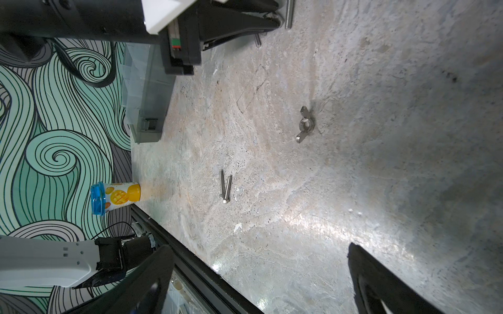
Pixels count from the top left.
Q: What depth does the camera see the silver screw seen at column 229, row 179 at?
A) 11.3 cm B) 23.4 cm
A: B) 23.4 cm
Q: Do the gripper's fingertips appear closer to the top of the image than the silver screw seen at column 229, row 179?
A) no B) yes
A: A) no
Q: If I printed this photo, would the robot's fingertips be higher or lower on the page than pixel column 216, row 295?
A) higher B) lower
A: A) higher
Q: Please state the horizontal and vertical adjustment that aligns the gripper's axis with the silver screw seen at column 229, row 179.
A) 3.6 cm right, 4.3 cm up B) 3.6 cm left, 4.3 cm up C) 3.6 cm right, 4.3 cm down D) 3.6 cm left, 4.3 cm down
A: D) 3.6 cm left, 4.3 cm down
